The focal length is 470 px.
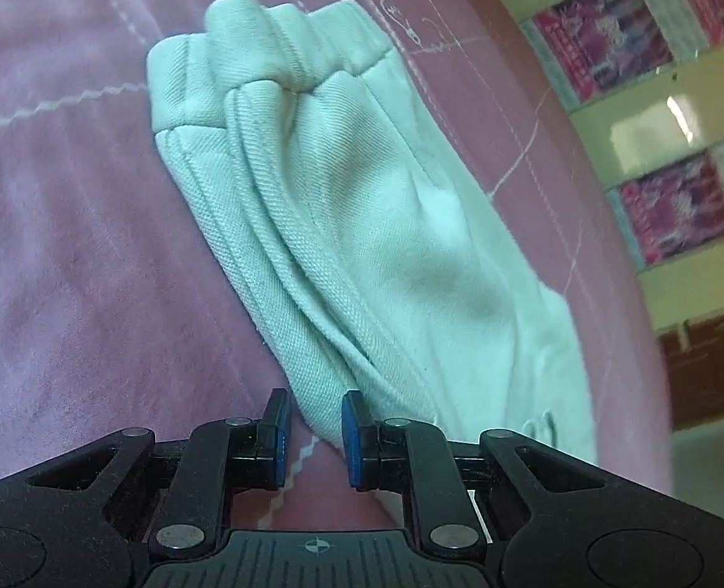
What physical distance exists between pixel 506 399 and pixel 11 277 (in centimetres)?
25.3

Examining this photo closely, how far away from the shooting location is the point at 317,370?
0.516 feet

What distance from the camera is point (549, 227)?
0.532 m

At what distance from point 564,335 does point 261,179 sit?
0.324 meters

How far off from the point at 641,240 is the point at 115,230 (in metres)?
2.178

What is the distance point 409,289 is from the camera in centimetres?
21.4

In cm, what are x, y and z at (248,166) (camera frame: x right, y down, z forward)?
(-3.6, -4.1, 14.5)

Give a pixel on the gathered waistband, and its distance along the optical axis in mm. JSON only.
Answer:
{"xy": [281, 46], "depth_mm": 151}

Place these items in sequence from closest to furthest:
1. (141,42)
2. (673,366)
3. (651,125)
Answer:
(141,42) < (651,125) < (673,366)

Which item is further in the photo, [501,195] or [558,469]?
[501,195]

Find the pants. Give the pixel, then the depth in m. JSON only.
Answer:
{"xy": [381, 234], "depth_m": 0.199}

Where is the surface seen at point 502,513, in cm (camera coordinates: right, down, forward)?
(2.7, 4.1, 7.9)

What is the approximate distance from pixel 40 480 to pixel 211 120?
0.409 ft

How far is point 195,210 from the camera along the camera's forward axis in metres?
0.149

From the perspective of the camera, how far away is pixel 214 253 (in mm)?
152

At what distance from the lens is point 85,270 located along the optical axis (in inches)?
4.53

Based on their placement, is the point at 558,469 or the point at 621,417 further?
the point at 621,417

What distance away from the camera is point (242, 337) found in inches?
5.95

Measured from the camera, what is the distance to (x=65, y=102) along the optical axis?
0.405 feet
